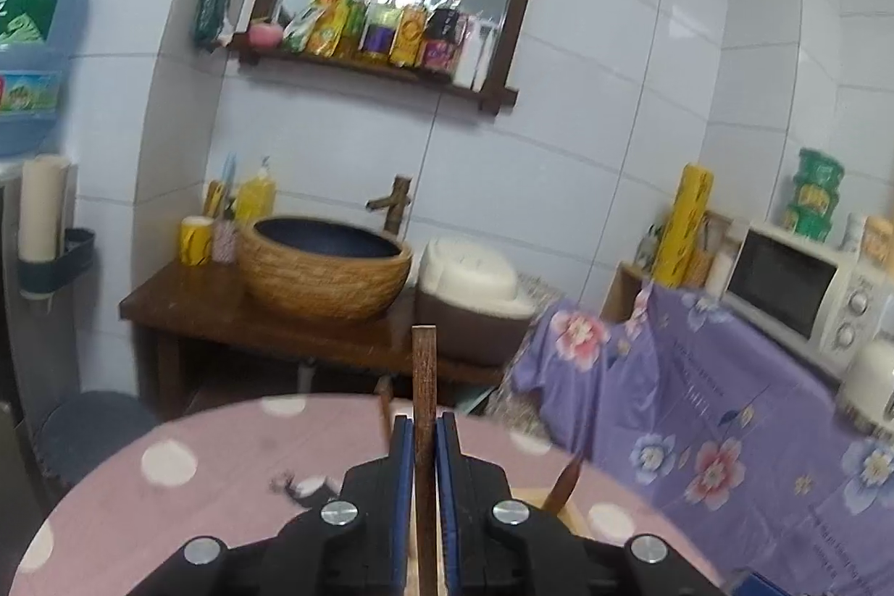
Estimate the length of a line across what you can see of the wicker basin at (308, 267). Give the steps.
Physical size ≈ 34.7 cm
Edge pixels: (237, 256), (404, 282)
Size in the image = √((404 − 237)² + (282 − 256)²) = 169 px
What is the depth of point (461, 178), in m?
1.188
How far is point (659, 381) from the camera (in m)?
1.017
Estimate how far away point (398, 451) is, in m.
0.101
